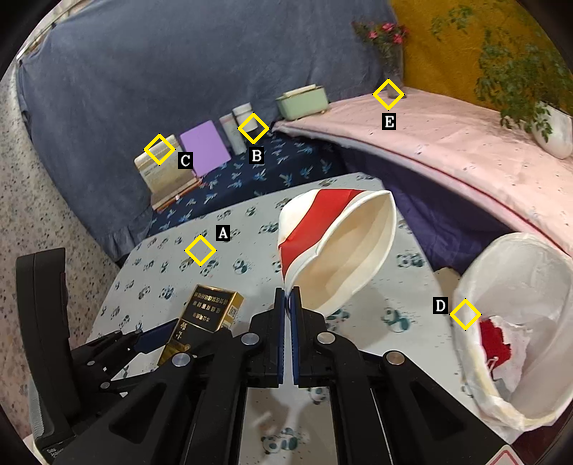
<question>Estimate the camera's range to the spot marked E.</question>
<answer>82.5 centimetres</answer>
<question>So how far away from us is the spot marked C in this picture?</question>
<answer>77.4 centimetres</answer>
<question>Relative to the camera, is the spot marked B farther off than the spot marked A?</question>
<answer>Yes</answer>
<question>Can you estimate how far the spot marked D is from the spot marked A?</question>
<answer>43.0 centimetres</answer>
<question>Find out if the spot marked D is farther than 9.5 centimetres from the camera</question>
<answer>Yes</answer>
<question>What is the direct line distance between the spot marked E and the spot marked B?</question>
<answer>67.8 centimetres</answer>
